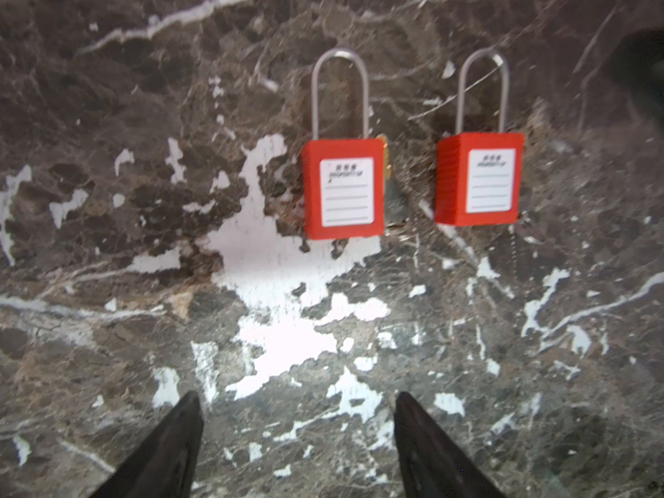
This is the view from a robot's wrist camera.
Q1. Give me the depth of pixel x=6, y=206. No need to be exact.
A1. 11 cm.

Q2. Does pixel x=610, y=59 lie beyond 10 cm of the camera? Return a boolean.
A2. true

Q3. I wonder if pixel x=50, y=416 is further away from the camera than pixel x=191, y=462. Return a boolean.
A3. true

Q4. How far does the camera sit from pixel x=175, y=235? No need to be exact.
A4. Maybe 14 cm.

